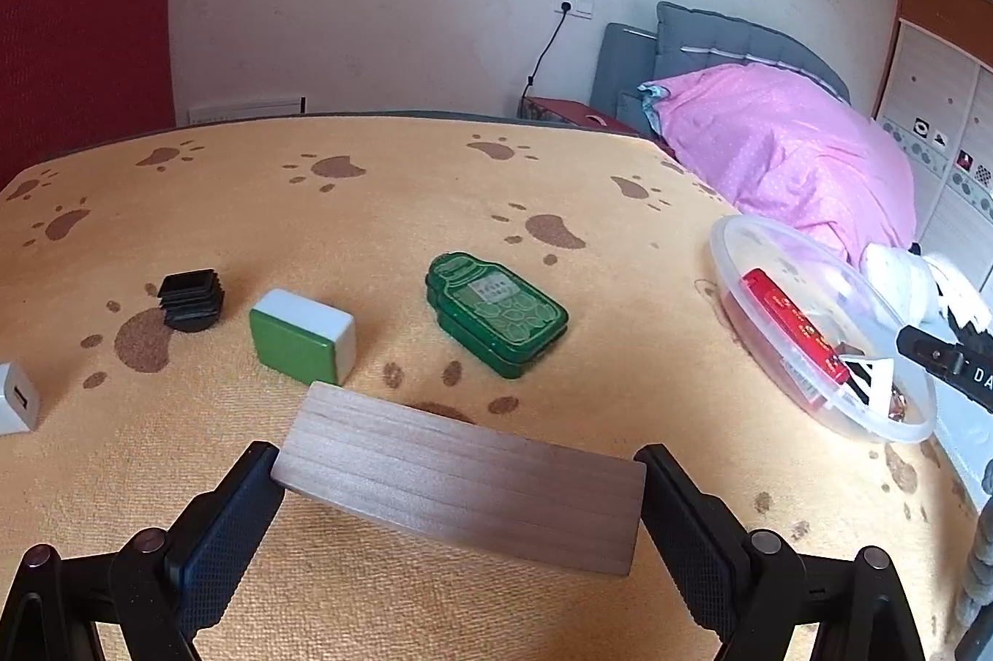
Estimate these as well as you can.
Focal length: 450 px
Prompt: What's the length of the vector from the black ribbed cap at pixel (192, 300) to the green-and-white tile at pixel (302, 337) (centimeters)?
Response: ~6 cm.

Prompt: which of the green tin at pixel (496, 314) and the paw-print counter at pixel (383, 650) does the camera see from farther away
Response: The green tin.

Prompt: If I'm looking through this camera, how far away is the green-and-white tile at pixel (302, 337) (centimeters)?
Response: ~16 cm.

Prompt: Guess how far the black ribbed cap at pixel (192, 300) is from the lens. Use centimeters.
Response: ~17 cm.

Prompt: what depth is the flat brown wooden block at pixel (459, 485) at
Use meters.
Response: ~0.10 m.

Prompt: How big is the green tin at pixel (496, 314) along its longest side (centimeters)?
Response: ~7 cm.

